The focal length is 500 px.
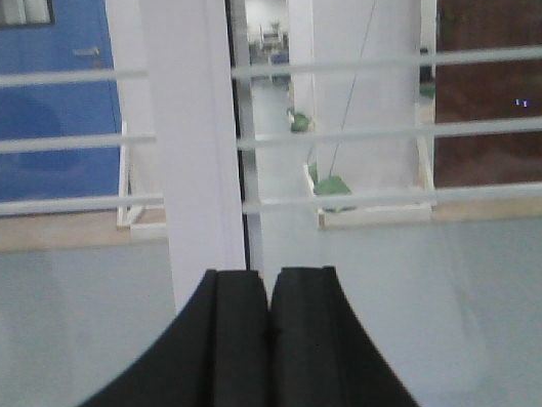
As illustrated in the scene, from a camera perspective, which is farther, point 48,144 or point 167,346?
point 48,144

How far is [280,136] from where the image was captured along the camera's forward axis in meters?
0.555

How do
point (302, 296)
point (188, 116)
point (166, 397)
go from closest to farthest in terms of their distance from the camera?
point (166, 397) → point (302, 296) → point (188, 116)

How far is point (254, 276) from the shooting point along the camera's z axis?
110 mm

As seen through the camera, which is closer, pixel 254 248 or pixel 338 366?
pixel 338 366

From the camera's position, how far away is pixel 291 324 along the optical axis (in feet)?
0.303

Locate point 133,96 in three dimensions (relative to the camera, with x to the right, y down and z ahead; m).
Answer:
(-0.151, -0.117, 0.549)

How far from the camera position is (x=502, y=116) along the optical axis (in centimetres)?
53.9

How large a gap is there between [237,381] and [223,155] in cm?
40.6

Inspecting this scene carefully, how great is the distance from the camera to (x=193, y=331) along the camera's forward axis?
0.090 metres

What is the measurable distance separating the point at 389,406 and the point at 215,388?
1.05 inches

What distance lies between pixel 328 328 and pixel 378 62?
0.484 m

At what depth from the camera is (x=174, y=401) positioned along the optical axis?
7.3cm

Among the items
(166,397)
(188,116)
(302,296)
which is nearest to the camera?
(166,397)

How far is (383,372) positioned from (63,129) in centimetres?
50.9

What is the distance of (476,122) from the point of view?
53.5cm

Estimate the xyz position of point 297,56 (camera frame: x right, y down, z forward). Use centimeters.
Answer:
(2.8, -15.4, 52.1)

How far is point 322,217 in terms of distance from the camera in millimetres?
565

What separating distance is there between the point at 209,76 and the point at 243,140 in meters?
0.068

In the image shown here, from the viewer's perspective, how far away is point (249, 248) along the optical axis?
520 mm

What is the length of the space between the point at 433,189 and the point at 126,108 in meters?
0.340

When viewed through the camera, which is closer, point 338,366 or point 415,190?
point 338,366

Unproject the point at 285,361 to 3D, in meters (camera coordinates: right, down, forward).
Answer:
(0.002, 0.026, 0.085)
